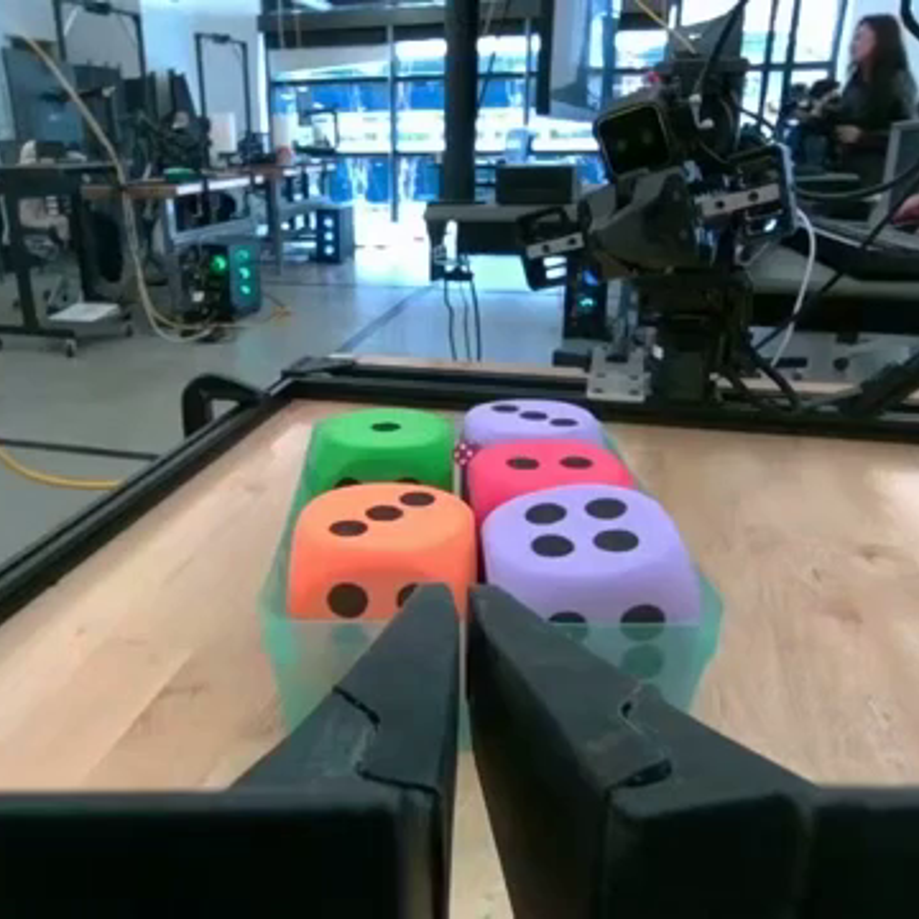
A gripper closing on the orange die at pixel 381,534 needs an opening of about 7.8 cm.
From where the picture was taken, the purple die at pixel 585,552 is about 32.6 cm away.
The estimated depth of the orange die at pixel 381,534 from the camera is 35.3 cm.
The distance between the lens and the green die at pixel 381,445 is 45.8 cm.
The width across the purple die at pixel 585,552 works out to 8.0 cm.
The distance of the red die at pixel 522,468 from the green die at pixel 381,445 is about 8.0 cm.
